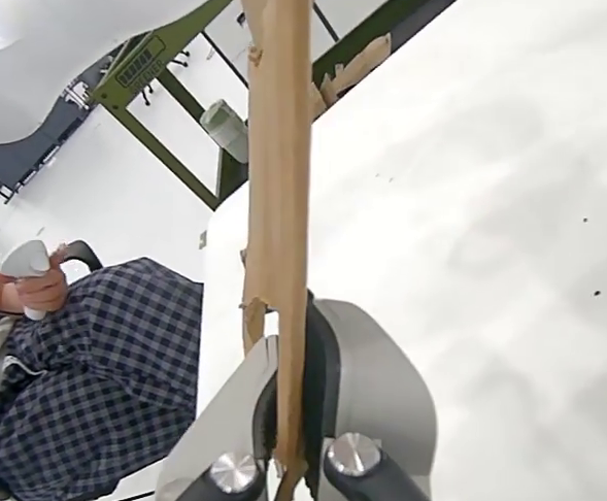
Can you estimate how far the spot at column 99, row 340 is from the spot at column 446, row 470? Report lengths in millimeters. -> 627 millimeters
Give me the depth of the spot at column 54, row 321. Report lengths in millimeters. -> 747 millimeters
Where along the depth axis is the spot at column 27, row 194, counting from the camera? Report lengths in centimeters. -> 467.0 centimeters
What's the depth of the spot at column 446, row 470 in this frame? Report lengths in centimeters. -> 24.7 centimeters
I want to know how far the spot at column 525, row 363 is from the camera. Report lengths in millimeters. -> 258 millimeters
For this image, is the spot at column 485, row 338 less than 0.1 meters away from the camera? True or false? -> false
